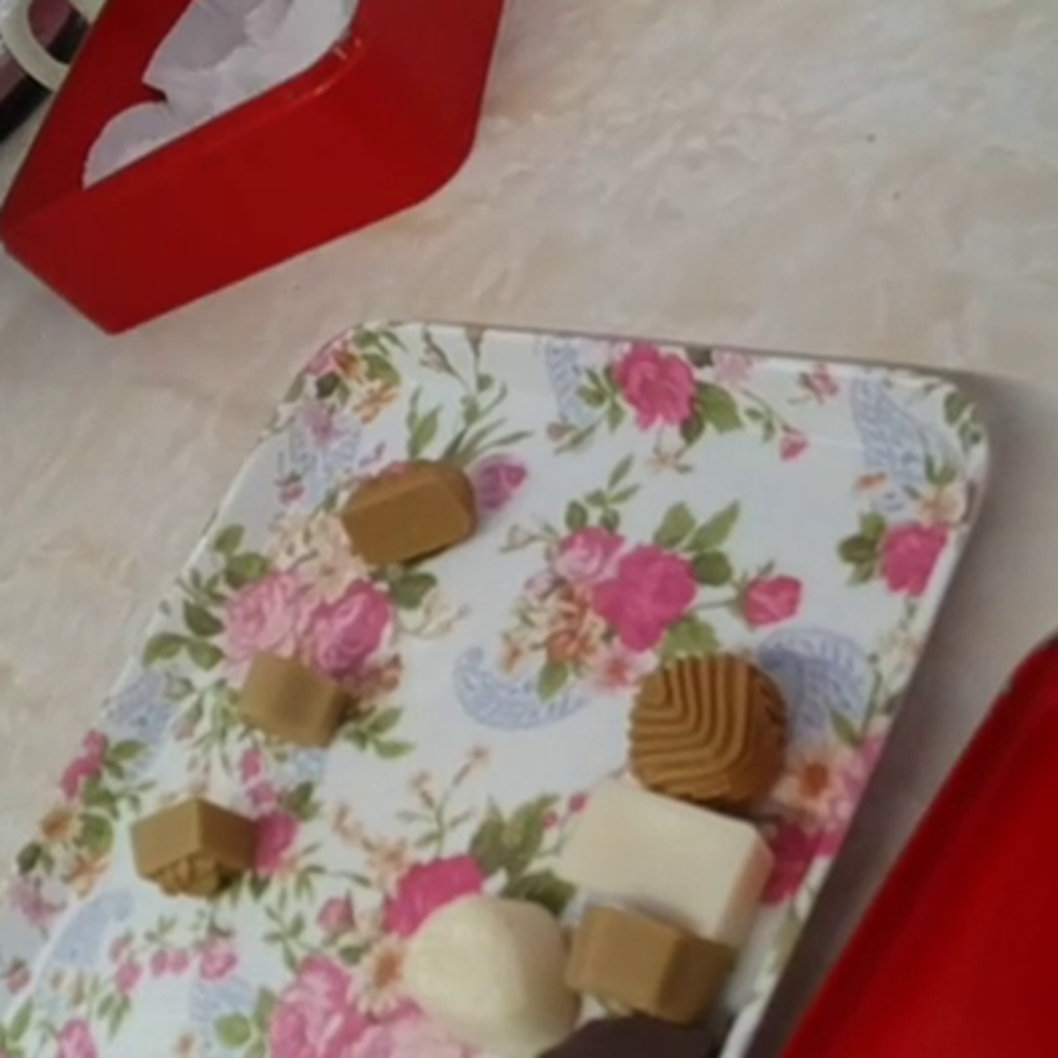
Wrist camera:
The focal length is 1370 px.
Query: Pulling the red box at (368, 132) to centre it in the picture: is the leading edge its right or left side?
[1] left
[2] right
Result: 2
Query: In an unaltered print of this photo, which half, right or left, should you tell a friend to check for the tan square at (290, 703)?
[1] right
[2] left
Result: 2
